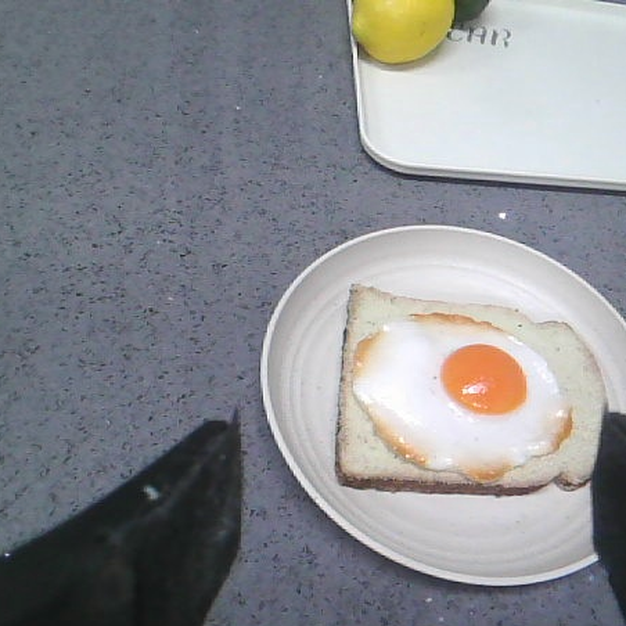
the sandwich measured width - 13.1 centimeters.
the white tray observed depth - 55.1 centimeters.
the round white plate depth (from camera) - 29.4 centimeters.
